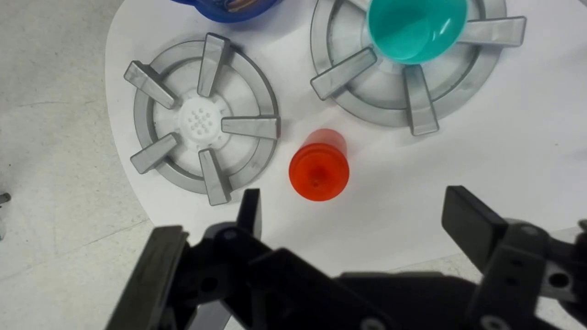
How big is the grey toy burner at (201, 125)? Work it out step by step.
Physical size ~ 13.7 cm
Endpoints: (174, 46), (228, 201)
Size in the image = sqrt((228 - 174)**2 + (201 - 46)**2) = 164 px
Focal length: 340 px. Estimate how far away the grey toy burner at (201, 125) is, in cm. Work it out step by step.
Distance = focal length * physical size / size in the image = 340 * 13.7 / 164 = 28.4 cm
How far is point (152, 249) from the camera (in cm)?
10.3
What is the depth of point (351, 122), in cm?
27.0
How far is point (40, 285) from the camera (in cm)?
100.0
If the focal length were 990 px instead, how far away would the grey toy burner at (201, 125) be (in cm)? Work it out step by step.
Distance = focal length * physical size / size in the image = 990 * 13.7 / 164 = 82.7 cm
